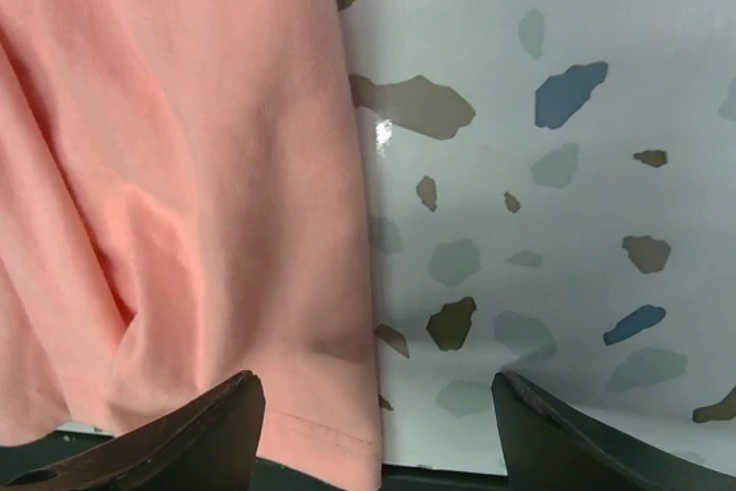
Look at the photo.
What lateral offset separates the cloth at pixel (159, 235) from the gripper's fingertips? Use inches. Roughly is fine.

3 inches to the left.

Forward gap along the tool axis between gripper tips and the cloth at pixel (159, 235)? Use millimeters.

41 millimeters in the pointing direction.

